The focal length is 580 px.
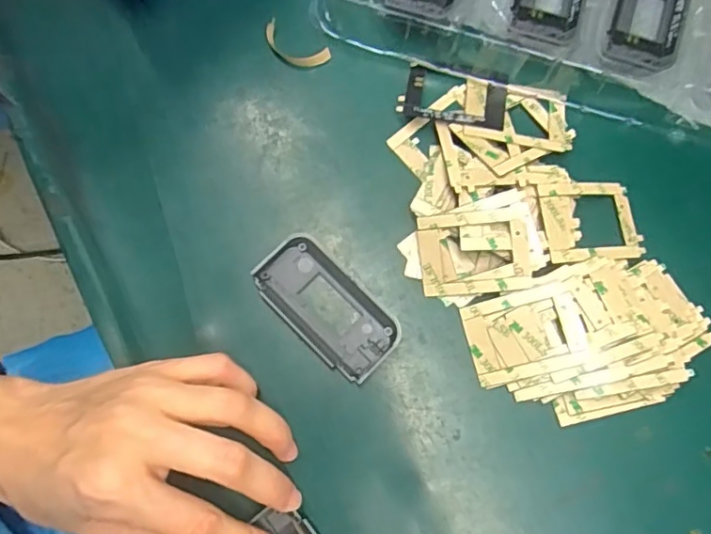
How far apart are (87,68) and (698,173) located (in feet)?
1.093

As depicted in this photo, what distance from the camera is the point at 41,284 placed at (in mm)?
1050

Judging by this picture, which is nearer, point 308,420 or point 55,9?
point 308,420

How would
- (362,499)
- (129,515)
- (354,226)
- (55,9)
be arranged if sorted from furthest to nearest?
(55,9) → (354,226) → (362,499) → (129,515)

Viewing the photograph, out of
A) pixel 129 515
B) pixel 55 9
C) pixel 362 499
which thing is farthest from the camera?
pixel 55 9

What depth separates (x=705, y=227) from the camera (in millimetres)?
300

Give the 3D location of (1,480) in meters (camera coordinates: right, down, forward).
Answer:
(-0.151, 0.091, 0.248)

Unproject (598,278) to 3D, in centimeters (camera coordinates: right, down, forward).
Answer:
(11.6, 0.6, 27.8)

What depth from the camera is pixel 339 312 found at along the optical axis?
292 mm

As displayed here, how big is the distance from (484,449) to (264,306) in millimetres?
127

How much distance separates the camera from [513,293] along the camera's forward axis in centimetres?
28.2

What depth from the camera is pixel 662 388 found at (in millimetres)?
276

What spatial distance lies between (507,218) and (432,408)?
9.8 centimetres

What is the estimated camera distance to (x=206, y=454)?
0.758 ft

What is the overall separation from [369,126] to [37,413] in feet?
0.686

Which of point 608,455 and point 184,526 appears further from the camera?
point 608,455

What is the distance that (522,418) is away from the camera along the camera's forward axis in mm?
279

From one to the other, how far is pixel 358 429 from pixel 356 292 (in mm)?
66

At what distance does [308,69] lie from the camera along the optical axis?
1.041ft

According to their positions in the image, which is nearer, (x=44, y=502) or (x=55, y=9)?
(x=44, y=502)

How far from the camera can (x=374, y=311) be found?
0.287m

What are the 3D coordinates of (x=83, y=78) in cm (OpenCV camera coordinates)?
(-15.0, -10.4, 32.2)

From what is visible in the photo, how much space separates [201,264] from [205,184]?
1.69 inches
